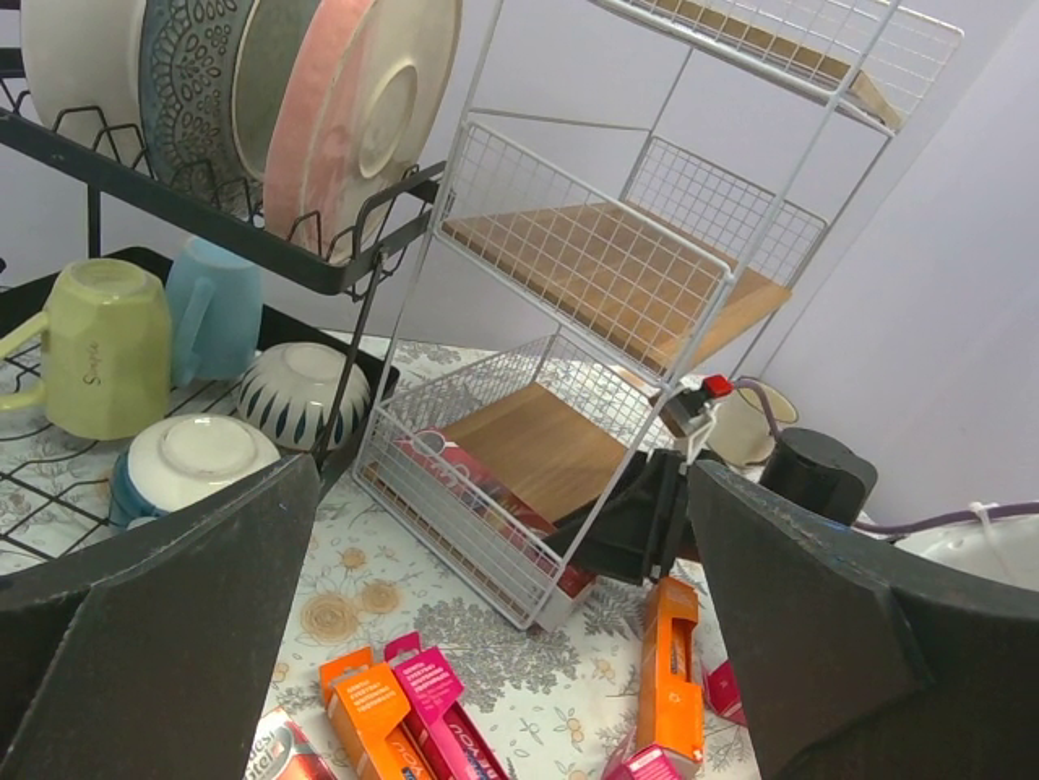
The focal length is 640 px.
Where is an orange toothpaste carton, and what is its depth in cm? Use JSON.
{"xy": [366, 702], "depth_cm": 37.0}
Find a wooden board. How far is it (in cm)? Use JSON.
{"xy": [546, 454], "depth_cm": 66.4}
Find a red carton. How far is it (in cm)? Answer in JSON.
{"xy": [456, 751], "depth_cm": 36.4}
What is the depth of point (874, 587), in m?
0.07
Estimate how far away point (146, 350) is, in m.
0.44
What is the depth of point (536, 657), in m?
0.48
